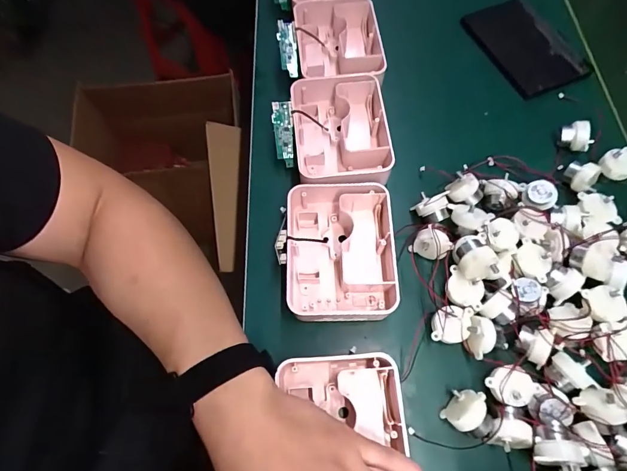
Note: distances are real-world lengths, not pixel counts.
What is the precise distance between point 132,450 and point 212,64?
3.476 ft

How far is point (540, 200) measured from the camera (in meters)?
0.380

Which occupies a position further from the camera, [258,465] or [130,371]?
[130,371]

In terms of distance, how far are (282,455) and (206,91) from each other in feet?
2.988

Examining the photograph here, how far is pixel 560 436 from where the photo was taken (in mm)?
285

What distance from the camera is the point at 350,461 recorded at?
10.09 inches

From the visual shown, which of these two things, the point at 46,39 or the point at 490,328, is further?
the point at 46,39

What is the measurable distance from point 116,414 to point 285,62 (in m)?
0.425

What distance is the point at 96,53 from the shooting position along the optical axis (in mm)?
1308

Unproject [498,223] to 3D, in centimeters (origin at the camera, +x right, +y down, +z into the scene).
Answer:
(17.9, -1.2, 36.6)

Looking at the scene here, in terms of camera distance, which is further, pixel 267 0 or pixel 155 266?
pixel 267 0

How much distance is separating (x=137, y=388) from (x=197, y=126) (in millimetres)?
785

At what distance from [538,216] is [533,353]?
0.133 metres

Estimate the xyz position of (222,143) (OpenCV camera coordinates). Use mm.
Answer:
(-215, -218, 895)

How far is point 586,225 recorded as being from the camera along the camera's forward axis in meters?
0.366

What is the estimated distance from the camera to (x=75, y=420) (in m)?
0.362

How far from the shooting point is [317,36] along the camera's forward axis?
464 mm

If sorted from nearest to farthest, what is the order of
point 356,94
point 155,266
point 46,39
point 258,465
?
point 258,465, point 155,266, point 356,94, point 46,39

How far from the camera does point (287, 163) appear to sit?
0.414 metres

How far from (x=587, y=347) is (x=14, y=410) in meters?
0.524

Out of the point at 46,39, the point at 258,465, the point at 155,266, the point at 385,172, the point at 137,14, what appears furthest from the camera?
the point at 46,39

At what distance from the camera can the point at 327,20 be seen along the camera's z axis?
48.5 cm

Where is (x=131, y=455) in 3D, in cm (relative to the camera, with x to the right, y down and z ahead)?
(-17.8, 21.5, 36.9)
